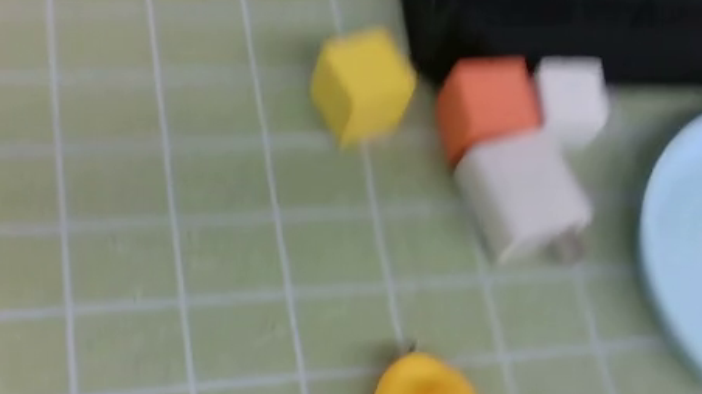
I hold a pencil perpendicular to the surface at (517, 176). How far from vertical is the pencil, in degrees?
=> 2
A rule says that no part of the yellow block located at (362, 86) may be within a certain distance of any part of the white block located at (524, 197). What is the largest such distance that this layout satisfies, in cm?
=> 4
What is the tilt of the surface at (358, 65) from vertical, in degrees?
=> 88
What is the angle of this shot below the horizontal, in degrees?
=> 58
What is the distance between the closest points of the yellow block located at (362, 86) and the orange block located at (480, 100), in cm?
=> 2
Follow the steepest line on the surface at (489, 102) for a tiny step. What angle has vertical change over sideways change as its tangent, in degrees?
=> 3
